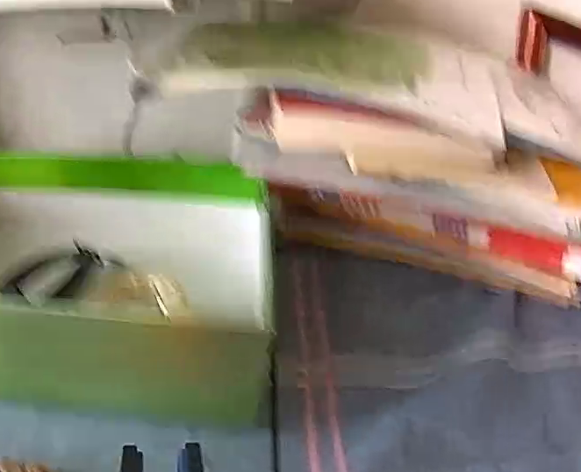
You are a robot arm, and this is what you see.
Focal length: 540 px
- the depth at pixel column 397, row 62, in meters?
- 0.405 m.
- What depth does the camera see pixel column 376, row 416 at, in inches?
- 12.0 in.
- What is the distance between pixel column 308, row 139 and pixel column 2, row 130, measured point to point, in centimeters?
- 44.2 cm.
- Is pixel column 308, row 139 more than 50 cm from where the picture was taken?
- No.
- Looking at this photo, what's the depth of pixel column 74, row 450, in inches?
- 9.7 in.
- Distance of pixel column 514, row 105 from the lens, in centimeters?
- 39.4 cm.
